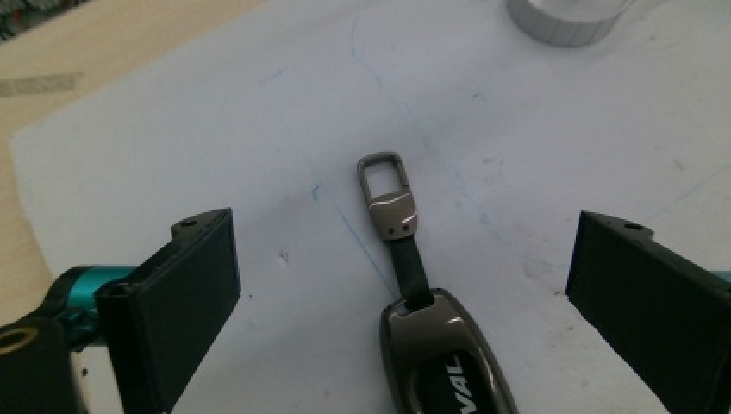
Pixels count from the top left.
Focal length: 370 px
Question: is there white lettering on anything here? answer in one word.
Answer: yes

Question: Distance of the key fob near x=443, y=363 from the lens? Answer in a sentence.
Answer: Its depth is about 13.6 centimetres.

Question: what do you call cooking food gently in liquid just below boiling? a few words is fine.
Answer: that's simmering

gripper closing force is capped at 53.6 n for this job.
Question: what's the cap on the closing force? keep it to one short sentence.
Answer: the closing force is capped at 53.6 n.

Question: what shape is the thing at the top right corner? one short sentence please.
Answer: it's round, like a ring or a short cylinder.

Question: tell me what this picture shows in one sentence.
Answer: a dark key fob with a metal clip and a short black strap lies on a marked-up white sheet between two black gripper jaws.

